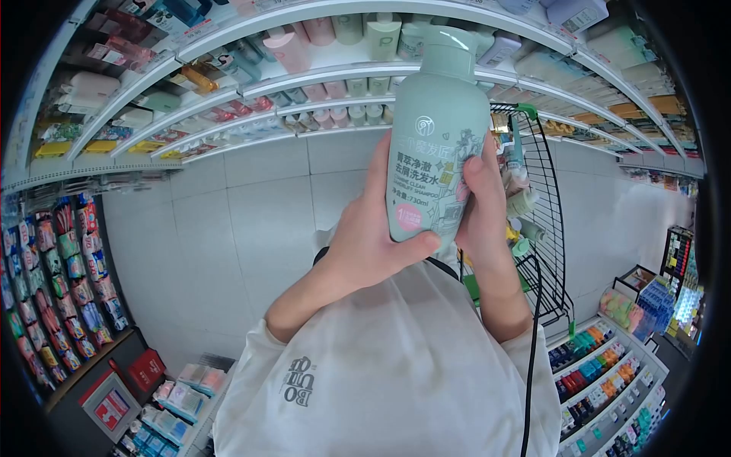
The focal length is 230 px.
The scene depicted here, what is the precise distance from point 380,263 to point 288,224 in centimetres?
133.5

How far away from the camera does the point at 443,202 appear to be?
6.98 inches

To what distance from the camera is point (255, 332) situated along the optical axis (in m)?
0.305

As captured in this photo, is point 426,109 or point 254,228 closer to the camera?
point 426,109

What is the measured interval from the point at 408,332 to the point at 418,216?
0.129 m

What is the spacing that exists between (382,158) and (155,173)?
1648 mm

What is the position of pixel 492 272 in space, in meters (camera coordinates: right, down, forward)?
(0.151, 0.043, 0.226)

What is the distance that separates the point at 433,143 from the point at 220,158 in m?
1.675

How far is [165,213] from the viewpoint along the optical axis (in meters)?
1.473

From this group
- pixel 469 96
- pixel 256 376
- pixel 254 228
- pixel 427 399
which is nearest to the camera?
pixel 469 96

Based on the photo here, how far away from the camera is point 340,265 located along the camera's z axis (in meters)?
0.235

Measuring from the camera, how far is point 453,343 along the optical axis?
0.715ft

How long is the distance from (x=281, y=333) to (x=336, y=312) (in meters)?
0.106

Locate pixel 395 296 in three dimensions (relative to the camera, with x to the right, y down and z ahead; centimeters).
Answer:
(5.0, 7.9, 28.4)

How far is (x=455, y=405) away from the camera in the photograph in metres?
0.150

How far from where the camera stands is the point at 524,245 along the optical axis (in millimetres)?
705

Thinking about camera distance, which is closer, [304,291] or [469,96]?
[469,96]

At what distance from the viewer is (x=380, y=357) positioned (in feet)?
0.685

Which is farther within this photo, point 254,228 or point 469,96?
point 254,228

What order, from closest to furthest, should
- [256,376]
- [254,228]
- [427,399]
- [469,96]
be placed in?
[469,96] < [427,399] < [256,376] < [254,228]

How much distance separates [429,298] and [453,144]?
20.5 centimetres

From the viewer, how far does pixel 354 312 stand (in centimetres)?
26.6

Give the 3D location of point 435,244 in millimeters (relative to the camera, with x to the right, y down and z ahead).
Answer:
(66, 9, 185)
